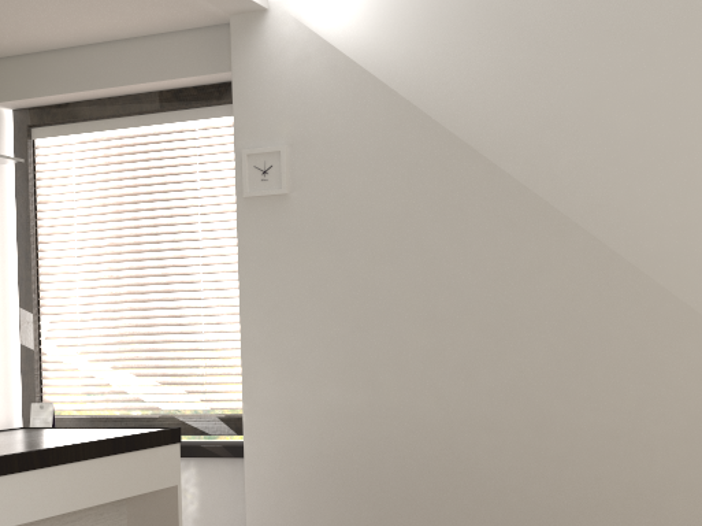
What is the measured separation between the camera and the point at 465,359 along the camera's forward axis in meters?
4.29

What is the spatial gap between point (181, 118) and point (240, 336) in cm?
94

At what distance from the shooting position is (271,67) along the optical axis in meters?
4.61

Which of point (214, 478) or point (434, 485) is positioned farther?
point (214, 478)

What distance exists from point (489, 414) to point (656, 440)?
0.57 meters

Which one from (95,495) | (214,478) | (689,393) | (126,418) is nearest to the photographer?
(95,495)

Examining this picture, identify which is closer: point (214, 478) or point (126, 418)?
point (214, 478)

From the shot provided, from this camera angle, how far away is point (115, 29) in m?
4.81

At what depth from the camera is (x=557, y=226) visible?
420 cm

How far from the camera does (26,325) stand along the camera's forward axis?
5.28 m

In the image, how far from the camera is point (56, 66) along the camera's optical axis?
5093 mm

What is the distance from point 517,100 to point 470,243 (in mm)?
515

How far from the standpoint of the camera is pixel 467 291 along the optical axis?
4300mm

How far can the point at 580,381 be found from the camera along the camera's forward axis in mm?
4147

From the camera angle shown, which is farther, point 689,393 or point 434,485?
point 434,485

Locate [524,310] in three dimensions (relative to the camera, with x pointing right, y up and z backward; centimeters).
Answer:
(60, -16, -422)

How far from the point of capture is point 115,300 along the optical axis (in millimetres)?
5169

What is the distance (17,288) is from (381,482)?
199 centimetres

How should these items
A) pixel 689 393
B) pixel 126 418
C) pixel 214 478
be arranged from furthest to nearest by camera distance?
pixel 126 418, pixel 214 478, pixel 689 393

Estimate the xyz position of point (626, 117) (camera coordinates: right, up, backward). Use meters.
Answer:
(0.91, 0.48, -4.14)

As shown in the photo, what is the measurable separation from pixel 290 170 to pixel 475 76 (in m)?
0.77

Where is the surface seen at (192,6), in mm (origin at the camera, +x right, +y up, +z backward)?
(-590, 949, -4532)

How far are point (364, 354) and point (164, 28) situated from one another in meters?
1.54
